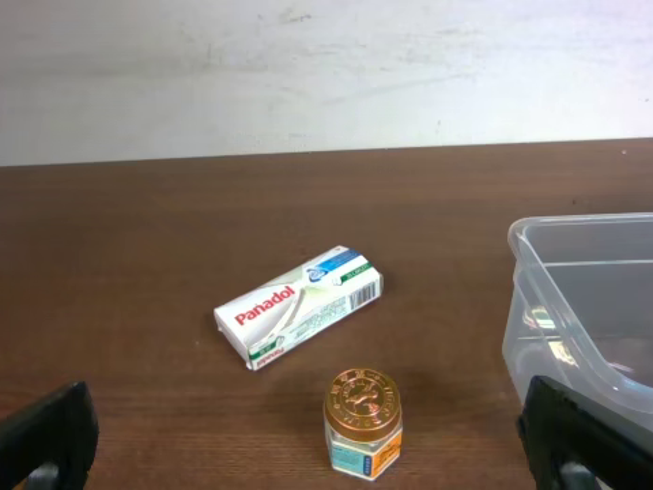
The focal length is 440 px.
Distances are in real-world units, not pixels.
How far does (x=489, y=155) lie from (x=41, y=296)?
53.7cm

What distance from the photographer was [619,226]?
0.268m

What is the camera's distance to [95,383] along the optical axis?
0.303 meters

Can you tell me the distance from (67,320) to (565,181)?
0.537m

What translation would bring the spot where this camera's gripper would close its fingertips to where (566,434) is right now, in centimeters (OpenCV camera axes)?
(4.7, 0.1, -1.4)

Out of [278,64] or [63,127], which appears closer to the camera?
[278,64]

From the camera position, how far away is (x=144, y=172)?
594mm

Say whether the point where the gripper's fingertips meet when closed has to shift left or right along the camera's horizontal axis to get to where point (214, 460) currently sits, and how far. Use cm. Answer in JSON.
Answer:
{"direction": "left", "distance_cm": 6.2}

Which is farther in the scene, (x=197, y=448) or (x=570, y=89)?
(x=570, y=89)

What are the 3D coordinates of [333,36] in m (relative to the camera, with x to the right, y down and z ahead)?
(0.009, -0.256, 0.542)

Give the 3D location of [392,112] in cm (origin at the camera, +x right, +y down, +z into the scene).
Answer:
(8.8, -17.8, 59.6)

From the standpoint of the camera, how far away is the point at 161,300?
373mm

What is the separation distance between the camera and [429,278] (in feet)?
1.261

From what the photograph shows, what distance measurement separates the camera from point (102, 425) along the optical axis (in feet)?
0.902

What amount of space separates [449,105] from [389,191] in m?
0.169

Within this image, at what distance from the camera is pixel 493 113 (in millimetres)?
597

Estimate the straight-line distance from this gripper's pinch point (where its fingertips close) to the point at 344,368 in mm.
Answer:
219

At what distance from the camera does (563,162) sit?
1.845 feet

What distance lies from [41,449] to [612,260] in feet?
1.019

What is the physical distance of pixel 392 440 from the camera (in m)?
0.228

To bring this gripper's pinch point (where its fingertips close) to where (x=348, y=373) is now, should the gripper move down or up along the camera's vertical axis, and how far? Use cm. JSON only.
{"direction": "down", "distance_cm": 3.6}

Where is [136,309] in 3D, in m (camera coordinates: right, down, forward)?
(-0.159, 0.054, 0.364)

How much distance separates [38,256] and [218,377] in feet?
0.873

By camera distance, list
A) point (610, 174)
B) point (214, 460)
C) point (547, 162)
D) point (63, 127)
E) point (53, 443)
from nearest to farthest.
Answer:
point (53, 443), point (214, 460), point (610, 174), point (547, 162), point (63, 127)

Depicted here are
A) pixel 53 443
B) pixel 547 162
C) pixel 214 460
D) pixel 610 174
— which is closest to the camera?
pixel 53 443

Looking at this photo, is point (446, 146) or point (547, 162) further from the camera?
point (446, 146)

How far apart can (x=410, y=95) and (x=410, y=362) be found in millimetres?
393
